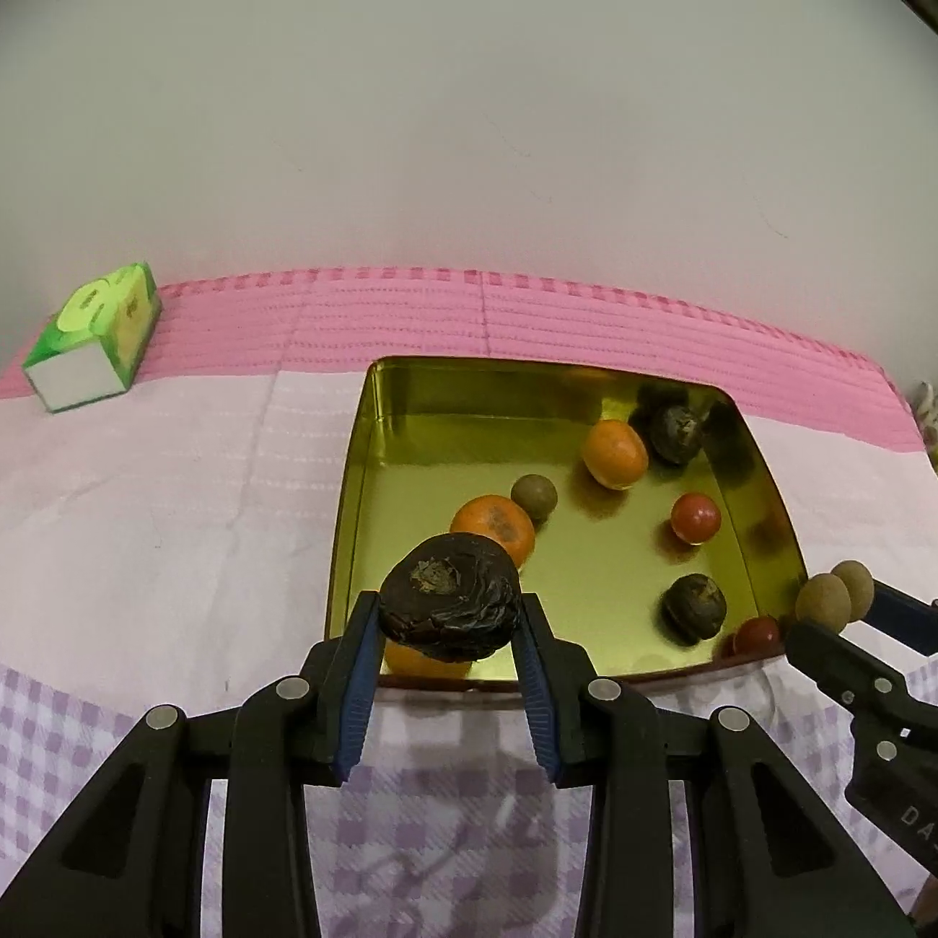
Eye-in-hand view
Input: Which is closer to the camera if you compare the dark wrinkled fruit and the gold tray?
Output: The dark wrinkled fruit.
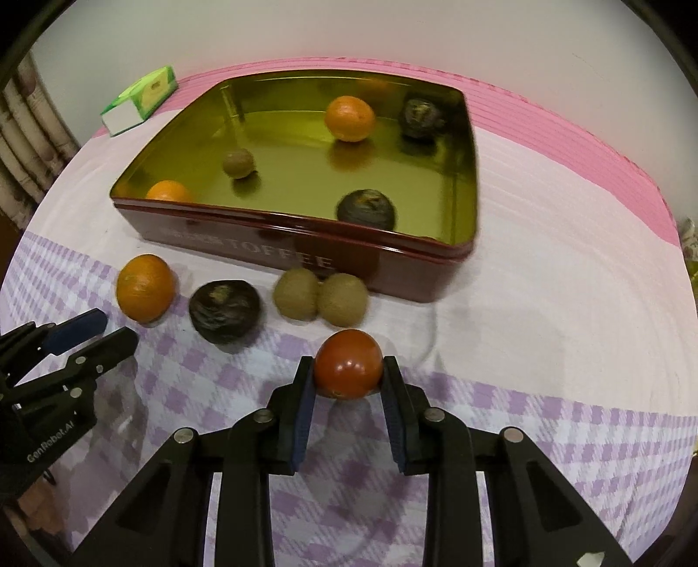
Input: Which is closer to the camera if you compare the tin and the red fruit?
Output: The red fruit.
